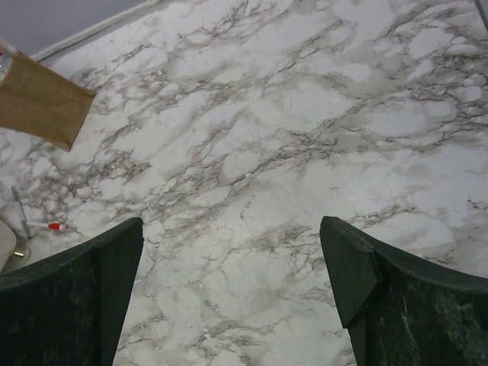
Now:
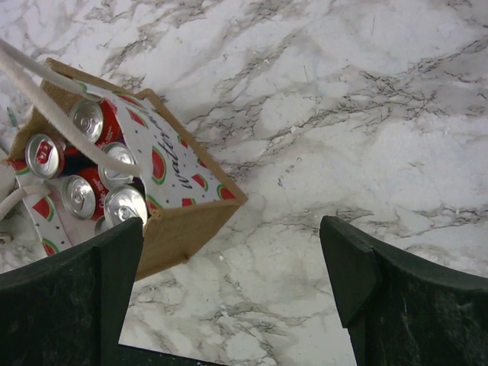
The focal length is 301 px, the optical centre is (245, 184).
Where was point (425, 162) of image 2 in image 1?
[339, 186]
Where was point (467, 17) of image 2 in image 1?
[345, 94]
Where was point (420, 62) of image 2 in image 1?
[324, 121]
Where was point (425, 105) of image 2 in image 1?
[332, 148]
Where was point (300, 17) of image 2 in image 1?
[244, 100]
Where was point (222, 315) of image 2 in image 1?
[205, 338]
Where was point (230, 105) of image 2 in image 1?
[200, 164]
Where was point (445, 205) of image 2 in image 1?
[358, 213]
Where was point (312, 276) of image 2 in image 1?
[274, 286]
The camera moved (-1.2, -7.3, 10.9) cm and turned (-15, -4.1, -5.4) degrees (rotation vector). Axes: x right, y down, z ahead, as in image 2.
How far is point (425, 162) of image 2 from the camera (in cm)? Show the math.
Match in image 1: (339, 186)
Lens distortion: small
Without the rotation = (339, 186) rotated by (15, 4.1, 5.4) degrees = (370, 115)
Disparity in x = 370 - 425 = -55 px
Pixels from centre = 370 - 245 = 125 px
Depth = (focal length * move right - pixels from centre * move ahead) / disparity = (301 * (-1.2) - 125 * 10.9) / (-55) = (-361.2 - 1362.5) / (-55) = -1723.7 / (-55) = 31.3 cm
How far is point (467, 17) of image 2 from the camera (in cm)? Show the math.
Match in image 1: (345, 94)
Lens distortion: small
Without the rotation = (345, 94) rotated by (15, 4.1, 5.4) degrees = (397, 7)
Disparity in x = 397 - 467 = -70 px
Pixels from centre = 397 - 245 = 152 px
Depth = (focal length * move right - pixels from centre * move ahead) / disparity = (301 * (-1.2) - 152 * 10.9) / (-70) = (-361.2 - 1656.8) / (-70) = -2018 / (-70) = 28.8 cm
